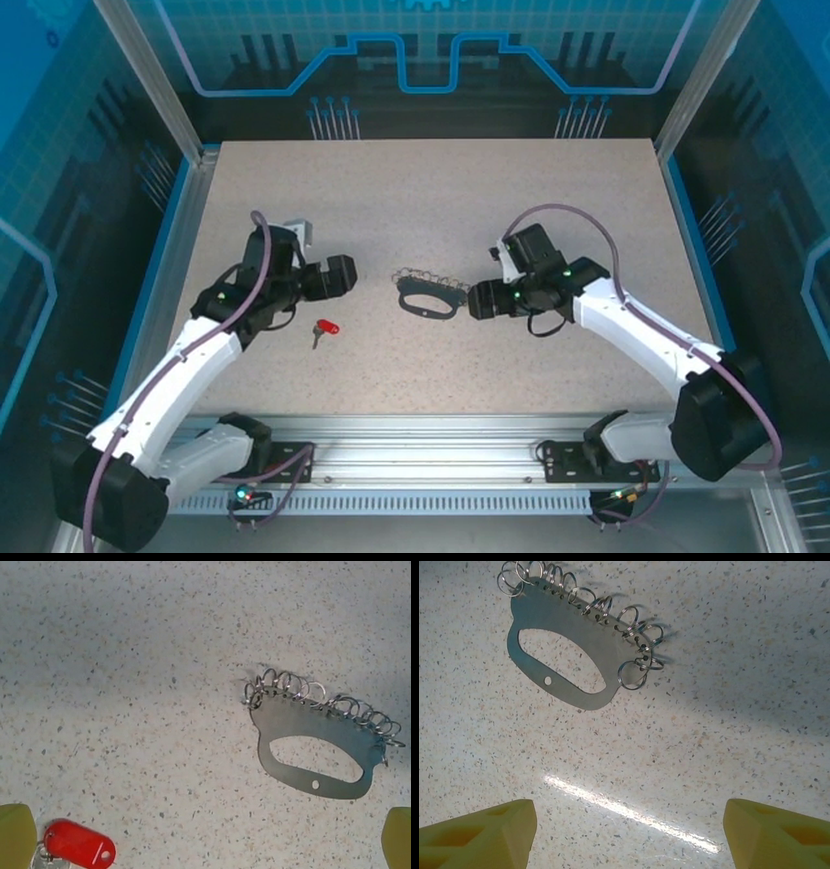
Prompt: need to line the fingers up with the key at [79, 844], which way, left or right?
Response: Left.

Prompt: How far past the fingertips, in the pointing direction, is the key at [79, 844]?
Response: 95 millimeters.

